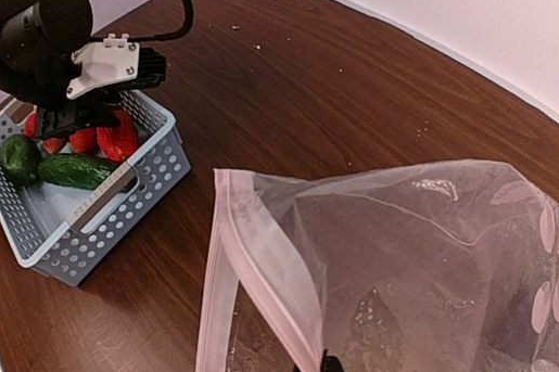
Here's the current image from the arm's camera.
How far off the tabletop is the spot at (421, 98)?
0 millimetres
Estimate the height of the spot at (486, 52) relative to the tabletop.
16 millimetres
